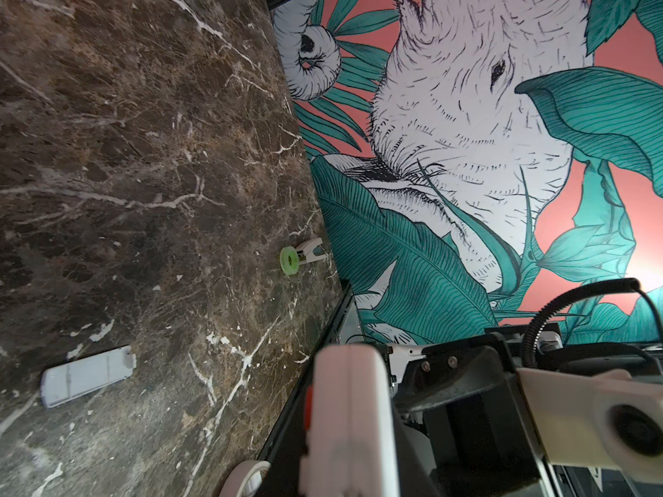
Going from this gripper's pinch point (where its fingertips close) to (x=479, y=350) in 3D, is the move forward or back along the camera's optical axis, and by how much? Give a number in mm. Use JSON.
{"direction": "forward", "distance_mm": 82}

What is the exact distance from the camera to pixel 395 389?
496 millimetres

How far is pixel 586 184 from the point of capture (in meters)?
0.61

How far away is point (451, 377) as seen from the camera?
0.16 m

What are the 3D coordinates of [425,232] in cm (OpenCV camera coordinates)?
(25.9, -4.3, 75.5)

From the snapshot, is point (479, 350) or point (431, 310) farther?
point (431, 310)

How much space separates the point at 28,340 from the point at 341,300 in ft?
2.06

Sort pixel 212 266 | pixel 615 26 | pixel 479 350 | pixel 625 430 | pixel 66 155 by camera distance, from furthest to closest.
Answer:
pixel 615 26, pixel 212 266, pixel 66 155, pixel 479 350, pixel 625 430

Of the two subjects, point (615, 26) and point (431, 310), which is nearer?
point (615, 26)

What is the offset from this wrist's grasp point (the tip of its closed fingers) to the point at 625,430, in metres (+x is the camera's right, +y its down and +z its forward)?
(0.137, 0.033, 0.034)

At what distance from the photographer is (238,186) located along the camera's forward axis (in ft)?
1.45

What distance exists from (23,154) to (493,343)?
0.37 meters

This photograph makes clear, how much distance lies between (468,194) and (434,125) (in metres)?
0.18

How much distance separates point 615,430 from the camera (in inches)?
5.19

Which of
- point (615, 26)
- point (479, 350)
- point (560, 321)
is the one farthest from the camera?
point (560, 321)

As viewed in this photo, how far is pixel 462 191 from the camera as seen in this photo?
696mm

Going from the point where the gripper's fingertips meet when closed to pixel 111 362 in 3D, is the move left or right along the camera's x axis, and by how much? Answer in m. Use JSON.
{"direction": "left", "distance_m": 0.189}

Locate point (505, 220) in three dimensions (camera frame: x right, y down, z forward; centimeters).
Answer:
(44.1, -6.6, 68.5)

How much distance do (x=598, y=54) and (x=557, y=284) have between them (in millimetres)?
484

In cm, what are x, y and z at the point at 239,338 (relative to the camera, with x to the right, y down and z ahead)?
(-12.6, 11.5, 39.4)

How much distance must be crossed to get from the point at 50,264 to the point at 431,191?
0.71 m

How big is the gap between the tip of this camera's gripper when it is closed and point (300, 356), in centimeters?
46.5

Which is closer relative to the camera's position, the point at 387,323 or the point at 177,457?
the point at 177,457

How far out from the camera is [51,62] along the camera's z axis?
0.781ft

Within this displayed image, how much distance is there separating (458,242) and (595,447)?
0.63m

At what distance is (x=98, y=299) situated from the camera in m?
0.25

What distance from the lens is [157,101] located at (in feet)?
1.07
